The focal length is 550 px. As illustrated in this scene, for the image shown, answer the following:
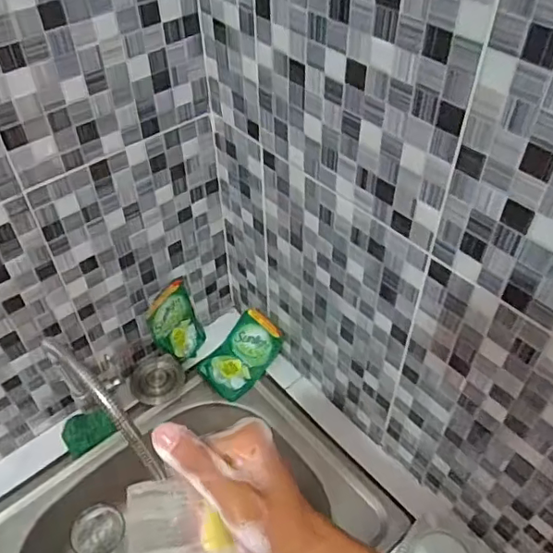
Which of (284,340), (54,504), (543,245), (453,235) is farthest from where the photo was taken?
(284,340)

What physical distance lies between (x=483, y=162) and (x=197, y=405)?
61.9 centimetres

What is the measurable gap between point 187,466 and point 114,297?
486mm

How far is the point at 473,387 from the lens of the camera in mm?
563

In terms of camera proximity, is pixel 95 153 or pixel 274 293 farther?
pixel 274 293

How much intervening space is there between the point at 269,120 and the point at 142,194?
0.199 meters

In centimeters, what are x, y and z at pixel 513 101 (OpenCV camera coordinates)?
(16.2, -12.0, 37.4)

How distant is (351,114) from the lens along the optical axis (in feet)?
1.643

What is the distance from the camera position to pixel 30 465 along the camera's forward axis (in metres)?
0.780

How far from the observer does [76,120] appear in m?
0.576

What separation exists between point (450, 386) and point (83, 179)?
0.469 meters

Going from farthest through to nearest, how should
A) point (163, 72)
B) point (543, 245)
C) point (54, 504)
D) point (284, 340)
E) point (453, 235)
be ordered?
1. point (284, 340)
2. point (54, 504)
3. point (163, 72)
4. point (453, 235)
5. point (543, 245)

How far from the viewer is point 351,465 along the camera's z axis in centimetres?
78.4

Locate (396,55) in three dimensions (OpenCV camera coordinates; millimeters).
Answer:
(94, -173, 429)

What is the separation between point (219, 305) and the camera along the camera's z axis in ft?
3.081

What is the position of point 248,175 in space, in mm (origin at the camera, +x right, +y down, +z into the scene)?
(-36, -130, 699)

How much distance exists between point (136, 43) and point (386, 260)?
13.60 inches

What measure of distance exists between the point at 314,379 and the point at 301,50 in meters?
0.508

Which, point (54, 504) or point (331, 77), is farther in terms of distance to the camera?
point (54, 504)

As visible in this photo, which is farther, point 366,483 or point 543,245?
point 366,483

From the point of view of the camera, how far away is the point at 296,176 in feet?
2.023

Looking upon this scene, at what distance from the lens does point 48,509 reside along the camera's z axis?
750mm

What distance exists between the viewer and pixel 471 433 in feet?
2.001
